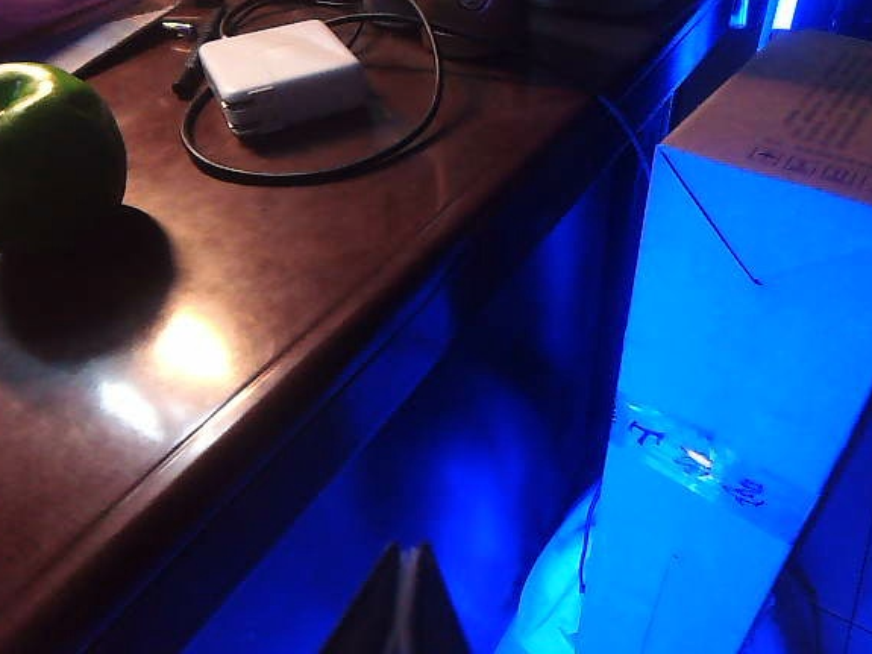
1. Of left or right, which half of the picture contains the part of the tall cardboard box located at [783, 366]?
right
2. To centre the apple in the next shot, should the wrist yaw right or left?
left
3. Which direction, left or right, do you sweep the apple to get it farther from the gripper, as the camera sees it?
left
